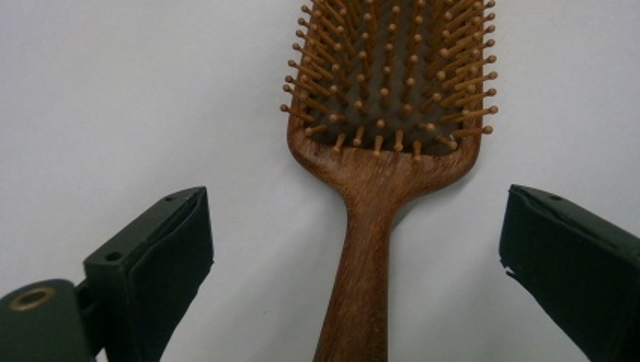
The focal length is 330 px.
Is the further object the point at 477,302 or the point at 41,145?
the point at 41,145

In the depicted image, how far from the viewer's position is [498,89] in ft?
0.515

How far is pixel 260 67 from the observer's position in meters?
0.177

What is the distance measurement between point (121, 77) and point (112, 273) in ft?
0.551

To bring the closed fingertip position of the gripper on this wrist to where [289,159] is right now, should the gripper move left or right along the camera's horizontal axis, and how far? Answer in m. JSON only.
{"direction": "left", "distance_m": 0.025}

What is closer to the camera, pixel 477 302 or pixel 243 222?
pixel 477 302

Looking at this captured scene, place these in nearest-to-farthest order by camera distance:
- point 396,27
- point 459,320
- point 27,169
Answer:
1. point 459,320
2. point 396,27
3. point 27,169

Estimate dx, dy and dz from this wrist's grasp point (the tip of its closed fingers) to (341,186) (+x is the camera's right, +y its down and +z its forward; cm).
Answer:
(-0.1, -0.5, 2.1)

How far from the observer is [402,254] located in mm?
138

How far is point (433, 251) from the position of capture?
0.450 ft

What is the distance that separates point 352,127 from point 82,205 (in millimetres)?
139

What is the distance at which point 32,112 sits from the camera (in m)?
0.185

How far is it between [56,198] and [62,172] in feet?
0.046

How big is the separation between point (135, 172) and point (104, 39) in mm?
95

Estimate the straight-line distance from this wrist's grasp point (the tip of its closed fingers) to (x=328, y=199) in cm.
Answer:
3.6

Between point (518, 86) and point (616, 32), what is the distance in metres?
0.056

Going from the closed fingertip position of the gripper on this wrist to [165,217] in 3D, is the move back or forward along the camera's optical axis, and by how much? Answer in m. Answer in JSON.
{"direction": "back", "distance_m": 0.040}

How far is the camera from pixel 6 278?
15.5 centimetres

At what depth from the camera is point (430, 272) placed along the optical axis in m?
0.135

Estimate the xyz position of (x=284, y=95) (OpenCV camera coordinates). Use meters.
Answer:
(-0.019, -0.044, 0.169)

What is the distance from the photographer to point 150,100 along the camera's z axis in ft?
0.585

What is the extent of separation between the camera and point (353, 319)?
0.116 m

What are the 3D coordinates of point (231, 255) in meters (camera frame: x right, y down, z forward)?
(-0.040, 0.033, 0.146)

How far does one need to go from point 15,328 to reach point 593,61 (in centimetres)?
22.1

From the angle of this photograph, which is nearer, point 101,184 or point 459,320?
point 459,320

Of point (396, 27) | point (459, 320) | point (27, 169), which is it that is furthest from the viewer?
point (27, 169)

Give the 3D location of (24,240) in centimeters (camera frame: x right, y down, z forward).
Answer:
(-14.5, 2.9, 16.0)
